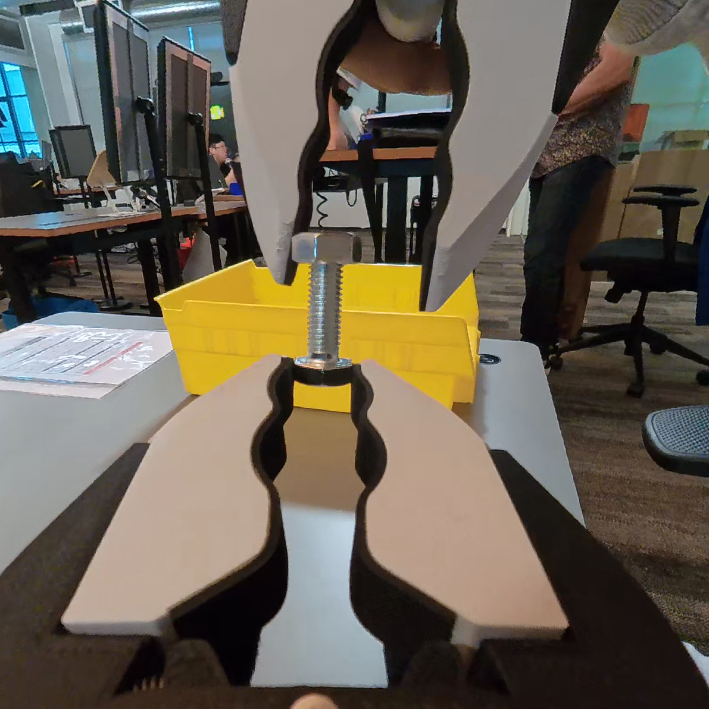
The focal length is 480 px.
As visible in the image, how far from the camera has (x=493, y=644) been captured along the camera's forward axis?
0.059 m

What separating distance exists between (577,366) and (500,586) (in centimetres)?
266.8

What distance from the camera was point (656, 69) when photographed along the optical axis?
5022 mm

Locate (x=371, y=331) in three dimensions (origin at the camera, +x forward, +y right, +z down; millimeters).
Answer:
(400, 10, -14)

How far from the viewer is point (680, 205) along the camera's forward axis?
1.976 metres

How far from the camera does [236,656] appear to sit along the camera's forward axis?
0.210 m

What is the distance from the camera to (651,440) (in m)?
0.357

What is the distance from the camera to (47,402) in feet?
1.543

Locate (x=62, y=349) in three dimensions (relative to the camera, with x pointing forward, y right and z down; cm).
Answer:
(61.8, -39.5, -0.1)

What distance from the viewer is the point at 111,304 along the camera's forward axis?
360.2 cm

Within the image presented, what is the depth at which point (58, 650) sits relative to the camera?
55 mm

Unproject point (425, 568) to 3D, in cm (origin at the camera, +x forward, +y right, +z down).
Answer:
(6.9, 1.0, 3.2)

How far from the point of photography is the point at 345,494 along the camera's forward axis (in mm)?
334
